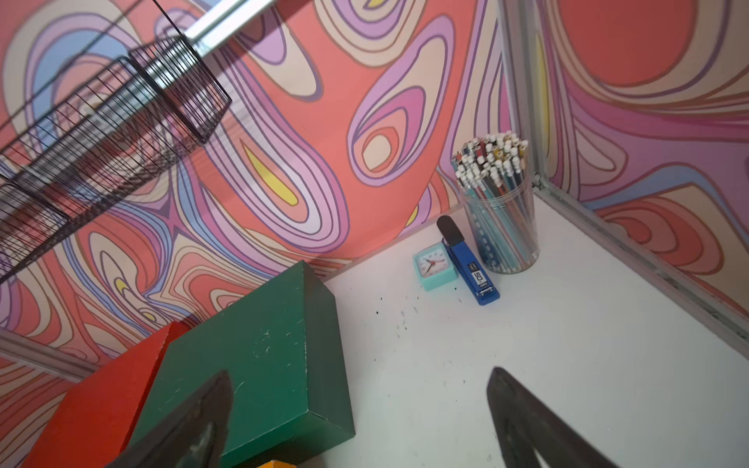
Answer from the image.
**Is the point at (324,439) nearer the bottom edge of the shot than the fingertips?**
Yes.

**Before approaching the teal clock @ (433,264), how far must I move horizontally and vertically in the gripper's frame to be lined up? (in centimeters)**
Right 12.2 centimeters / down 16.3 centimeters.

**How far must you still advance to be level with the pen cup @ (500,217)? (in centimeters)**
25.6 centimeters.

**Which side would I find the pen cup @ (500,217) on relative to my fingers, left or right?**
Right.

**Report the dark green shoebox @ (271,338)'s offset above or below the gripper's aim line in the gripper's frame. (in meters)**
Down 0.226 meters.

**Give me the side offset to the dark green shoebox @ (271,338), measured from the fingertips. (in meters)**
Left 0.141 meters.

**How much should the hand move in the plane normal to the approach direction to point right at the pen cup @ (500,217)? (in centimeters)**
Right 17.9 centimeters / down 4.7 centimeters.

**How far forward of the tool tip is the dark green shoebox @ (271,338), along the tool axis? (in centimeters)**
22.9 centimeters.

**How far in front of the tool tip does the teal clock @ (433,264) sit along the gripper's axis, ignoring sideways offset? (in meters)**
0.330 meters.

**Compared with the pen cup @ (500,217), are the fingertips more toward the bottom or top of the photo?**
Bottom.

